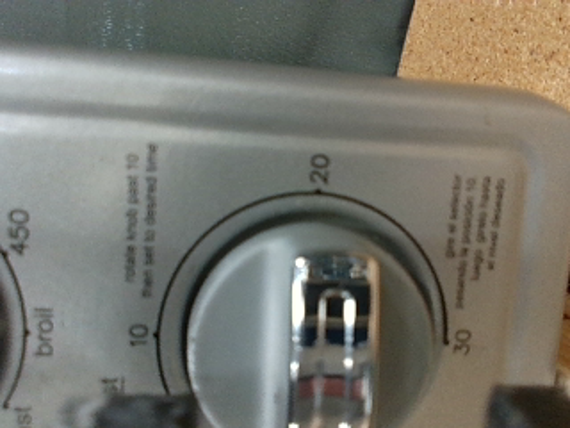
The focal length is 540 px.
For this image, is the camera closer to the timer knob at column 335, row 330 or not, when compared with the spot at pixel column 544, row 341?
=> yes
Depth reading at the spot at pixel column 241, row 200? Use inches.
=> 3.0 inches
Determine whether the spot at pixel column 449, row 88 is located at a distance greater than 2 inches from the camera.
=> yes
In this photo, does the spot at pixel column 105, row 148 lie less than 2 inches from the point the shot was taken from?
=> no
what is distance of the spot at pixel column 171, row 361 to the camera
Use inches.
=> 3.1 inches
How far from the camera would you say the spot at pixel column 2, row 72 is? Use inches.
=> 2.8 inches
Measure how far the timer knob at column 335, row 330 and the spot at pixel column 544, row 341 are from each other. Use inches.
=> 1.6 inches
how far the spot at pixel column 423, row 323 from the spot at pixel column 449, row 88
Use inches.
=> 1.4 inches
